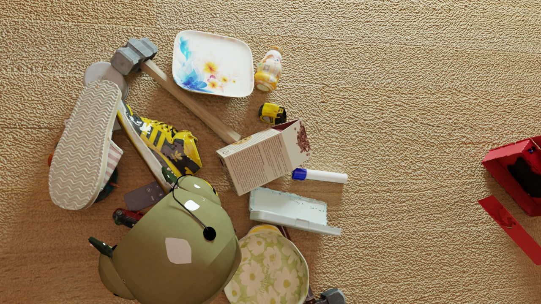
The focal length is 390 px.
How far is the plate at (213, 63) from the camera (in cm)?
90.1
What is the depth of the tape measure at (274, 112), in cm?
91.7
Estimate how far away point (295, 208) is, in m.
0.820
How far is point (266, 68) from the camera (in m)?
0.906
